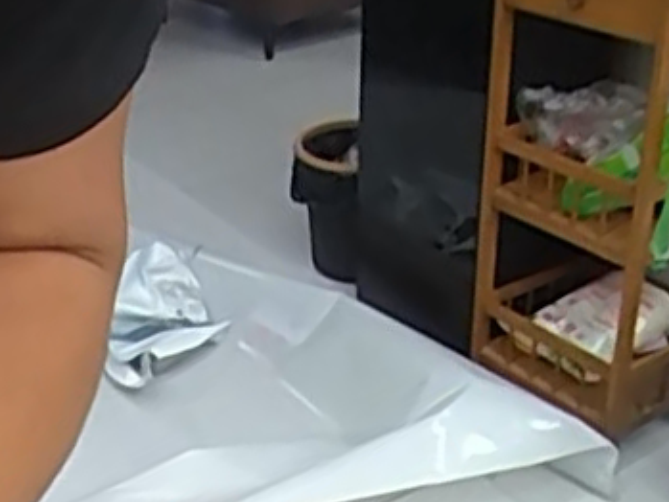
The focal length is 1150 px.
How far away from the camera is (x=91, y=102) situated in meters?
0.348

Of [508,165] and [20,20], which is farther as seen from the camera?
[508,165]

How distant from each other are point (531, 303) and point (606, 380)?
306 mm

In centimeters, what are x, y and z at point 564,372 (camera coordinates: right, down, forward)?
(36.4, 19.3, 184.0)

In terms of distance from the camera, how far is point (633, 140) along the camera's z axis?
5.266 ft

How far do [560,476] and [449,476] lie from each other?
0.197 meters

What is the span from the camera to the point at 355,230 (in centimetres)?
225.0

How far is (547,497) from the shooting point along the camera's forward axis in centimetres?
180.5

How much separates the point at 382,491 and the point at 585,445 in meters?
0.317

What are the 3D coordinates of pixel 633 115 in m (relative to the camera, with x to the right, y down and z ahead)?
(0.438, -0.198, 1.711)

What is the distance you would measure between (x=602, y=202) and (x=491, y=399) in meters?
0.347

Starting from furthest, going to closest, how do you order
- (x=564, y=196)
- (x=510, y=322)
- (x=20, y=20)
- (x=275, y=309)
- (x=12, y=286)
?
(x=275, y=309) > (x=510, y=322) > (x=564, y=196) > (x=12, y=286) > (x=20, y=20)

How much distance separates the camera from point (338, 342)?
80.21 inches

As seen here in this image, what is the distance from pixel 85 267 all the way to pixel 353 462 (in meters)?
1.514

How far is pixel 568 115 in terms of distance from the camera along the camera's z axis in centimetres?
176.9

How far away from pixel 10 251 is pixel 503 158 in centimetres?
149.9

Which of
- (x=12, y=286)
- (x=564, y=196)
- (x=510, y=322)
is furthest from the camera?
(x=510, y=322)

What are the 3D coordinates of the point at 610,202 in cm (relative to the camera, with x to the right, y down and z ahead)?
(39.4, -7.0, 166.3)

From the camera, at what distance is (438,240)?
2429 mm

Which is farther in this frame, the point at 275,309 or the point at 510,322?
the point at 275,309

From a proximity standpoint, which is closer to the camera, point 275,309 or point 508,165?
point 508,165

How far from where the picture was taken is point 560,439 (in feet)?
5.693

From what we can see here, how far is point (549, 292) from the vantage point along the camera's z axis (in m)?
2.056
